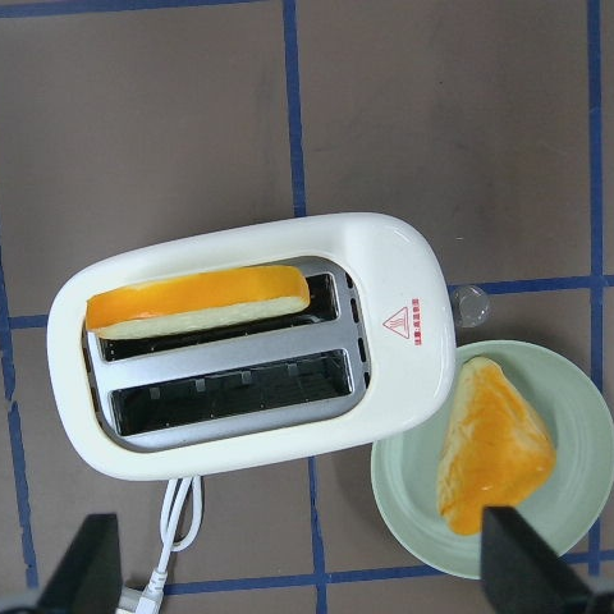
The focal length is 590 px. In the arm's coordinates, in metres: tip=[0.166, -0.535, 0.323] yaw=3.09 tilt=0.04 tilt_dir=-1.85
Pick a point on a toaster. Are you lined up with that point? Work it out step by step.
Toaster: at (342, 374)
Spot straight below the gripper: (271, 387)
Error right in the image: about 0.039 m
Error up in the image: about 0.011 m
Image right, in the arm's axes = (cos(yaw), sin(yaw)) = (cos(3.09), sin(3.09)) = (-0.999, 0.052)
Image up, in the arm's axes = (-sin(yaw), cos(yaw)) = (-0.052, -0.999)
Move = error right * image right + error up * image up = 0.039 * (-0.999, 0.052) + 0.011 * (-0.052, -0.999) = (-0.040, -0.009) m
New position = tip + move = (0.166, -0.535) + (-0.040, -0.009) = (0.126, -0.544) m
Distance to move = sqrt((-0.040)^2 + (-0.009)^2) = 0.041 m
Lined up (within 0.02 m)? 0.041 >= 0.02, so no
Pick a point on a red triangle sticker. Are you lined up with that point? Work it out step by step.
Red triangle sticker: at (398, 322)
Spot straight below the gripper: (271, 387)
Error right in the image: about 0.068 m
Error up in the image: about 0.040 m
Image right, in the arm's axes = (cos(yaw), sin(yaw)) = (cos(3.09), sin(3.09)) = (-0.999, 0.052)
Image up, in the arm's axes = (-sin(yaw), cos(yaw)) = (-0.052, -0.999)
Move = error right * image right + error up * image up = 0.068 * (-0.999, 0.052) + 0.040 * (-0.052, -0.999) = (-0.070, -0.036) m
New position = tip + move = (0.166, -0.535) + (-0.070, -0.036) = (0.096, -0.571) m
Distance to move = sqrt((-0.070)^2 + (-0.036)^2) = 0.079 m
Lined up (within 0.02 m)? 0.079 >= 0.02, so no
